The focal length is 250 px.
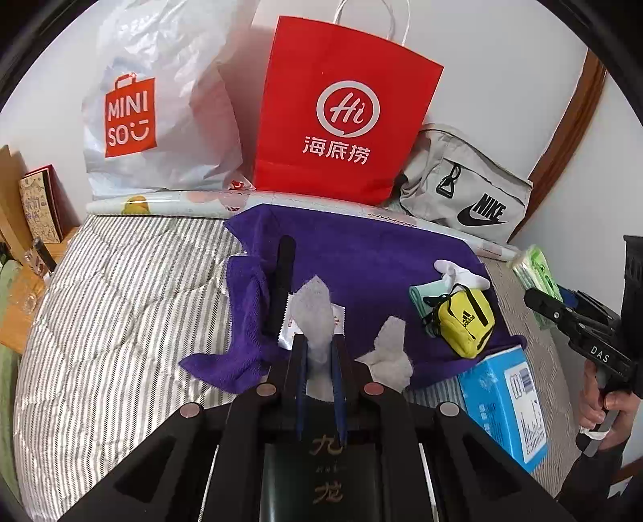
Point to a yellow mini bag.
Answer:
(466, 321)

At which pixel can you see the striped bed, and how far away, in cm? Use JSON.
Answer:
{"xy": [121, 301], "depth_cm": 20.3}

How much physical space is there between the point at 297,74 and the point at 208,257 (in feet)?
0.824

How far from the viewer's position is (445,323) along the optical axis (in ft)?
0.772

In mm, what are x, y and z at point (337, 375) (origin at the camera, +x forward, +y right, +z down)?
(89, 8, 37)

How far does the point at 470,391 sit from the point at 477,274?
182mm

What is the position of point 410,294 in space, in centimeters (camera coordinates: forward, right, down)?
(29.6, 11.8, 2.1)

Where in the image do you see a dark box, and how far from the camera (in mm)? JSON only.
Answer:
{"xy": [322, 474], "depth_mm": 113}

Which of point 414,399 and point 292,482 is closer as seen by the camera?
point 292,482

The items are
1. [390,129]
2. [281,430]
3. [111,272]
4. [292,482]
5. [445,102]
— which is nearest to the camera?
[281,430]

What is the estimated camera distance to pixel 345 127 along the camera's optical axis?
0.289 metres

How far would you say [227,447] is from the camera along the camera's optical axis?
0.166 feet

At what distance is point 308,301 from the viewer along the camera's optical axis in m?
0.146

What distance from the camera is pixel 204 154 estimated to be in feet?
0.851

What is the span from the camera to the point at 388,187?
37.7cm

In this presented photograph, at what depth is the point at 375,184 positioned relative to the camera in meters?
0.368

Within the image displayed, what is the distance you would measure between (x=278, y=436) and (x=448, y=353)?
0.244m

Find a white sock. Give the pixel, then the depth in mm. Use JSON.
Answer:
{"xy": [458, 273], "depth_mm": 291}

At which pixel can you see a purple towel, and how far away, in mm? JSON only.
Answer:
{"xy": [362, 257], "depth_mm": 320}

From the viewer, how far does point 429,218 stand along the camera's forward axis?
0.392 meters

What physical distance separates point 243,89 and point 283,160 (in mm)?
128

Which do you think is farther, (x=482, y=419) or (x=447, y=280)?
(x=447, y=280)

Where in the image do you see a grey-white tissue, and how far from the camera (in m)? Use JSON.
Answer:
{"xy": [314, 317], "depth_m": 0.139}
